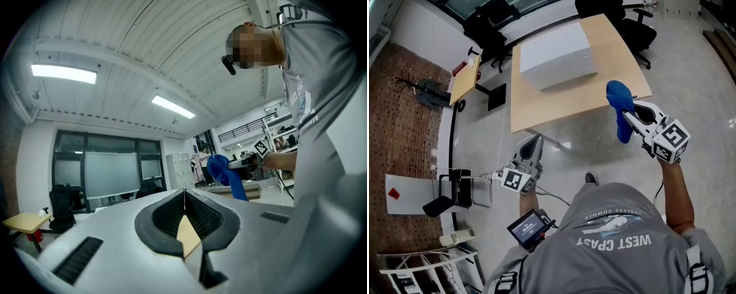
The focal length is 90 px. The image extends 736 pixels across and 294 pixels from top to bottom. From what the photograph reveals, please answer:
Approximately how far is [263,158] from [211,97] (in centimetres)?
241.2

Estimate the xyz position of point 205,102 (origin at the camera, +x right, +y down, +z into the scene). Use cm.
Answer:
(62.8, -129.3, 235.1)

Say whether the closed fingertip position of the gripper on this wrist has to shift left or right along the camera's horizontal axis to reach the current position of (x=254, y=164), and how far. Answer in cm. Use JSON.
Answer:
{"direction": "right", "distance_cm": 26.2}

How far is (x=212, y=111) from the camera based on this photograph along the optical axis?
2.88 m

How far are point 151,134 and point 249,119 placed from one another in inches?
306.61

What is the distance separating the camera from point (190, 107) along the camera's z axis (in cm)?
248.4

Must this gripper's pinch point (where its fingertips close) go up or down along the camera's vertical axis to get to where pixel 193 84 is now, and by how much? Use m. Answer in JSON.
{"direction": "up", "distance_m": 1.433}

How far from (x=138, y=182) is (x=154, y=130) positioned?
1998mm

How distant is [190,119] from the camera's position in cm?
316.2

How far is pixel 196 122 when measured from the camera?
11.543 feet

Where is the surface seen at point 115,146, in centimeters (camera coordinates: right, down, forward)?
(-228.9, -1.1, 245.7)

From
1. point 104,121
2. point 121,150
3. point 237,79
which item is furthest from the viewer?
point 121,150

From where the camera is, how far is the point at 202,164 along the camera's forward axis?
13.834 ft

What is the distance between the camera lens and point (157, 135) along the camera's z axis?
3.28 metres

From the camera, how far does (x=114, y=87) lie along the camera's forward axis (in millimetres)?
1253

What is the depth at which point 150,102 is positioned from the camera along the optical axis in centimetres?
193.9

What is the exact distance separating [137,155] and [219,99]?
3.27 metres

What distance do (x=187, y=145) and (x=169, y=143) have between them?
121.3 cm

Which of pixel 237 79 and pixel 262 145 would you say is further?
pixel 237 79

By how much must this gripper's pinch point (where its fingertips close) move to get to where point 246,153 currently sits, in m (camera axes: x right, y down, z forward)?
(0.262, -0.025, 0.221)

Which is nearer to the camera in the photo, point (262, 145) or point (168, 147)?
point (262, 145)

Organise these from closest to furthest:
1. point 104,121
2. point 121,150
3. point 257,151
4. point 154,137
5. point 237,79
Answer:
point 257,151 → point 237,79 → point 104,121 → point 121,150 → point 154,137

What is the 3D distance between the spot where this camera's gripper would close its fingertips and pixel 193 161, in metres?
4.04

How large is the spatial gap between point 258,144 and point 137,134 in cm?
319.7

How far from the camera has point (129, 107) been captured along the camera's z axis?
1909 millimetres

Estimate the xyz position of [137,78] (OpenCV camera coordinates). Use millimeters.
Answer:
(-889, -1279, 1260)

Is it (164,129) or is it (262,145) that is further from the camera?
(164,129)
